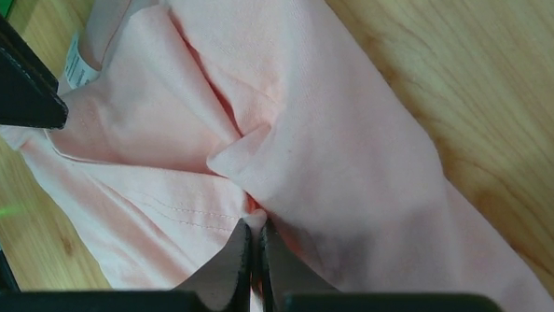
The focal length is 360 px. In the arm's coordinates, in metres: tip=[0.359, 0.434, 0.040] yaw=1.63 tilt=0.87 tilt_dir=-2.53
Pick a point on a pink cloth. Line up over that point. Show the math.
Pink cloth: pixel (236, 96)
Going straight down, the gripper lands at: (283, 218)
Error right in the image ≈ -0.007 m
Error up in the image ≈ 0.053 m
Image right, in the arm's axes = (cos(yaw), sin(yaw)) = (cos(1.63), sin(1.63)) = (-0.059, 0.998)
Image up, in the arm's axes = (-sin(yaw), cos(yaw)) = (-0.998, -0.059)
Move = error right × image right + error up × image up = -0.007 × (-0.059, 0.998) + 0.053 × (-0.998, -0.059) = (-0.052, -0.010) m
Target = tip + move = (0.359, 0.434) + (-0.052, -0.010) = (0.307, 0.424) m
Length of the move = √((-0.052)² + (-0.010)²) = 0.053 m
Already lined up (within 0.02 m)? 0.053 ≥ 0.02, so no
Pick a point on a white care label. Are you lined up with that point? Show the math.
White care label: pixel (80, 73)
Going straight down, the gripper lands at: (283, 218)
Error right in the image ≈ -0.130 m
Error up in the image ≈ 0.074 m
Image right, in the arm's axes = (cos(yaw), sin(yaw)) = (cos(1.63), sin(1.63)) = (-0.059, 0.998)
Image up, in the arm's axes = (-sin(yaw), cos(yaw)) = (-0.998, -0.059)
Move = error right × image right + error up × image up = -0.130 × (-0.059, 0.998) + 0.074 × (-0.998, -0.059) = (-0.066, -0.134) m
Target = tip + move = (0.359, 0.434) + (-0.066, -0.134) = (0.293, 0.300) m
Length of the move = √((-0.066)² + (-0.134)²) = 0.149 m
Lined up (within 0.02 m)? 0.149 ≥ 0.02, so no
